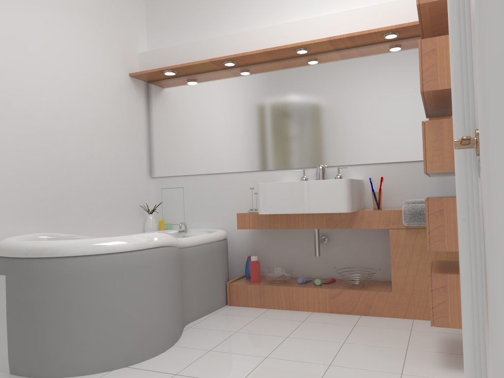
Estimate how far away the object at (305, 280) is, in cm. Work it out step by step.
Endpoints: (297, 280), (312, 279)
Physical span ≈ 11.8 cm
Apparent span = sqrt((312 - 297)^2 + (280 - 279)^2) = 15 px
Focal length ≈ 440 px
Distance = focal length * physical span / apparent span = 440 * 11.8 / 15 = 346.1 cm
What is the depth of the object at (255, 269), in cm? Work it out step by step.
Endpoints: (254, 256), (255, 282)
Physical span ≈ 20.6 cm
Apparent span = sqrt((255 - 254)^2 + (282 - 256)^2) = 26 px
Distance = focal length * physical span / apparent span = 440 * 20.6 / 26 = 348.6 cm
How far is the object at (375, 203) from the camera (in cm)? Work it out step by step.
Endpoints: (376, 191), (376, 209)
Physical span ≈ 13.0 cm
Apparent span = 209 - 191 = 18 px
Distance = focal length * physical span / apparent span = 440 * 13.0 / 18 = 317.8 cm
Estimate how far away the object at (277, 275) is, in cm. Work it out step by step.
Endpoints: (263, 274), (292, 274)
Physical span ≈ 22.8 cm
Apparent span = 292 - 263 = 29 px
Distance = focal length * physical span / apparent span = 440 * 22.8 / 29 = 345.9 cm
